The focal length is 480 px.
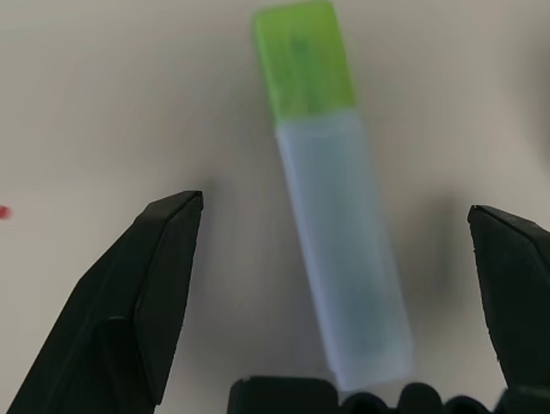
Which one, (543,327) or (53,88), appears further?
(53,88)

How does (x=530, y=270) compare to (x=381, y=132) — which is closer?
(x=530, y=270)

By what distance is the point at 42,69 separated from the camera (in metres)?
0.167

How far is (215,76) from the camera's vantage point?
0.160 m

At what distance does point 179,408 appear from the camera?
157 millimetres

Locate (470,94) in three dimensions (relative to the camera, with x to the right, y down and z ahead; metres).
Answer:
(0.064, -0.037, 0.151)

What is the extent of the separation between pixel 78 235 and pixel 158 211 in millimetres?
68

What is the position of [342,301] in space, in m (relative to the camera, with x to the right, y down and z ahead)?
(0.021, 0.029, 0.146)

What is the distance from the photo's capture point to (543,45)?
0.149 meters

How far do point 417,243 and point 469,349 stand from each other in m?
0.038

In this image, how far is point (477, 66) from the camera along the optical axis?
0.151 meters

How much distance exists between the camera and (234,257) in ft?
0.518

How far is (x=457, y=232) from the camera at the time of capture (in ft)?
0.496

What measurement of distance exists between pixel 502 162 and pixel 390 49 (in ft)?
0.172

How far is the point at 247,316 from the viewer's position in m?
0.157

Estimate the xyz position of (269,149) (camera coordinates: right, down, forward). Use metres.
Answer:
(-0.002, -0.019, 0.158)

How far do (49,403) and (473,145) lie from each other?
0.445 ft

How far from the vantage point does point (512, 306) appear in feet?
0.312

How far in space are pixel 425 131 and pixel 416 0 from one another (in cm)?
4.5

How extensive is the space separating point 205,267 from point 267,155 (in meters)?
0.042

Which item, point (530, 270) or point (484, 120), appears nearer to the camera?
point (530, 270)
